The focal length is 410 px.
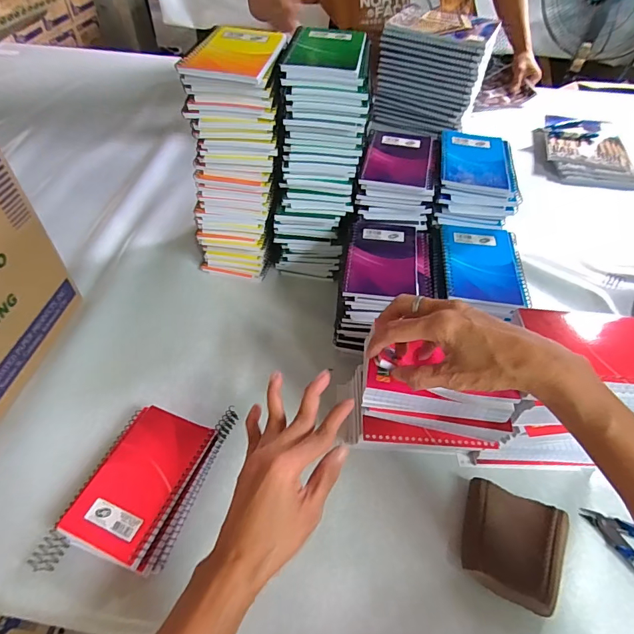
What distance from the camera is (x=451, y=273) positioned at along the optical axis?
46.2cm

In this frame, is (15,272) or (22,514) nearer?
(22,514)

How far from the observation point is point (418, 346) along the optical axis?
0.382m

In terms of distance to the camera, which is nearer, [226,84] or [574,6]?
[226,84]

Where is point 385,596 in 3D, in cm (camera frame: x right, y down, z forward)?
(5.9, 24.1, 34.9)

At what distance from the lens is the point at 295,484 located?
29.0 cm

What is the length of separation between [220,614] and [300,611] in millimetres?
116

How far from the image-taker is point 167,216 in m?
0.703

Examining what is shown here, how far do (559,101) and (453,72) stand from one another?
17.32 inches

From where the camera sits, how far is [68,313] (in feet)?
1.756

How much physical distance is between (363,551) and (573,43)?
7.088 feet

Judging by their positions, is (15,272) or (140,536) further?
(15,272)

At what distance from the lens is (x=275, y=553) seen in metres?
0.274

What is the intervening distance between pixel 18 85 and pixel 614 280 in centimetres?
136.0

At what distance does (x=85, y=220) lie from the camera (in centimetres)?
70.3

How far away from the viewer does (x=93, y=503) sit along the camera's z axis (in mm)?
369

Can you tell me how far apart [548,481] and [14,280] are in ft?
2.012

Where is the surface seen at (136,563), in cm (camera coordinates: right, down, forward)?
(-15.1, 20.7, 34.0)

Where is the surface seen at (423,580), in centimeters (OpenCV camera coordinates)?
(9.4, 23.1, 35.5)

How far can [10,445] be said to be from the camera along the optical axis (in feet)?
1.372

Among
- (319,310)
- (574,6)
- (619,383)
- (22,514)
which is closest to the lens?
(619,383)

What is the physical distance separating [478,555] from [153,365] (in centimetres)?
39.6

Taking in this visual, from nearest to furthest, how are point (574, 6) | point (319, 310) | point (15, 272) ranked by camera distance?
point (15, 272), point (319, 310), point (574, 6)
